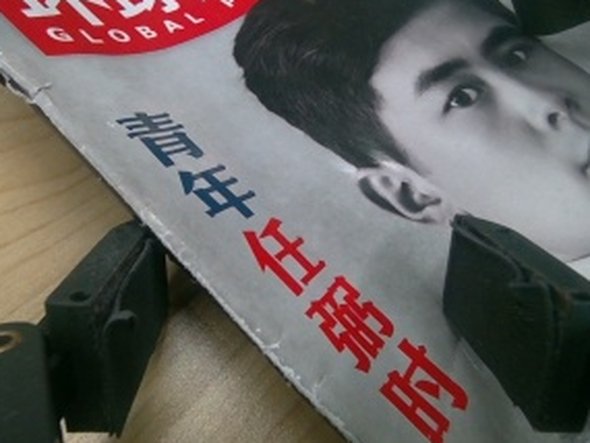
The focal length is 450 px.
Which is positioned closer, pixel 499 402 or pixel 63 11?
pixel 499 402

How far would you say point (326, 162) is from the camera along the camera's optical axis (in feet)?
0.36

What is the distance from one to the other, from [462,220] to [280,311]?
1.55 inches

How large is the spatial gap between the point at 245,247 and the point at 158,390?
0.04 m

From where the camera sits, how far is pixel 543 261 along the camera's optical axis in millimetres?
75

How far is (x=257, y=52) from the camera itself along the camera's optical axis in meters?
0.13

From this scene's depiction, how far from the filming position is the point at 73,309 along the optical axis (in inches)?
2.32

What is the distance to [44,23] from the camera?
0.359ft

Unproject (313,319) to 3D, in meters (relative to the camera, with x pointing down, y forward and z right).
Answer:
(0.019, 0.087, 0.003)

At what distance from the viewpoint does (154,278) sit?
0.08m

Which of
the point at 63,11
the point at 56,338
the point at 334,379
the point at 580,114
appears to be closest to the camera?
the point at 56,338

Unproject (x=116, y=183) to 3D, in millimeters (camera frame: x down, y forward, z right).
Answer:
(-8, 89, -36)

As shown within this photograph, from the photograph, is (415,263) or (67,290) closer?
(67,290)

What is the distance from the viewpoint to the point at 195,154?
0.10 meters

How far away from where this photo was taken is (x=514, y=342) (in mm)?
74

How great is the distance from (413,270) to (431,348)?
0.056ft

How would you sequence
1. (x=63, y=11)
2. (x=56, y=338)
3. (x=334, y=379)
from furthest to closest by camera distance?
(x=63, y=11), (x=334, y=379), (x=56, y=338)

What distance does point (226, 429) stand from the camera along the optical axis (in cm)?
9.1

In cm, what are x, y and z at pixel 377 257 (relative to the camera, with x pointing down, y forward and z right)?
(0.8, 9.8, 1.7)

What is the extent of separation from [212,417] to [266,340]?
25 mm

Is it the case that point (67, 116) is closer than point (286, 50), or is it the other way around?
point (67, 116)
